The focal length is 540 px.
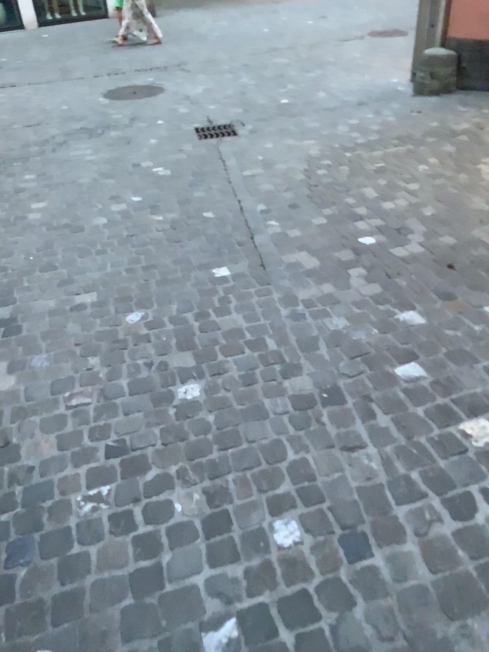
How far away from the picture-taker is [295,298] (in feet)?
8.36

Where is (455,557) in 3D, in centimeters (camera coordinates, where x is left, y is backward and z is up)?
(-55, -140, -62)

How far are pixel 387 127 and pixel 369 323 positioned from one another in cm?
322

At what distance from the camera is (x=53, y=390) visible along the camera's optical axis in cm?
207

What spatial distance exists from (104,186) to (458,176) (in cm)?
257

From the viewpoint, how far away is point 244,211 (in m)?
3.50

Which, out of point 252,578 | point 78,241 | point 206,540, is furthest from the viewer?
point 78,241

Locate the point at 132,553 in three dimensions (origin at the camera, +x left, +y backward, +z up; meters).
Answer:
(0.30, -1.47, -0.64)

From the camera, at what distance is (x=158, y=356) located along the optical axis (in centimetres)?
221

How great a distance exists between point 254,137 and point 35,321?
10.2 ft

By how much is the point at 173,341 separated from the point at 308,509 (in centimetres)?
100

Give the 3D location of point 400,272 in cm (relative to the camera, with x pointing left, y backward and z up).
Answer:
(-77, -266, 23)

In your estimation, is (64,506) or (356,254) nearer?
(64,506)

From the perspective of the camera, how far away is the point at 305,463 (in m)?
1.70

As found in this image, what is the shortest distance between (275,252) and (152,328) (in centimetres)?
92

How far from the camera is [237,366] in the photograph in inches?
84.1

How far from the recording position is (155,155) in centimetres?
467

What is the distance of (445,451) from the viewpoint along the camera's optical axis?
5.54ft

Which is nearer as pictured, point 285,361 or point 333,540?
point 333,540

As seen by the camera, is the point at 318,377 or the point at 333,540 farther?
the point at 318,377

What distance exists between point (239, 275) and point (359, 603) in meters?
1.75

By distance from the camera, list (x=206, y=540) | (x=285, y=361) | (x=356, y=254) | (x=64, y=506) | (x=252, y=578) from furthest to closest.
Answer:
(x=356, y=254) > (x=285, y=361) > (x=64, y=506) > (x=206, y=540) > (x=252, y=578)

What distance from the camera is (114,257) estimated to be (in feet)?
9.97
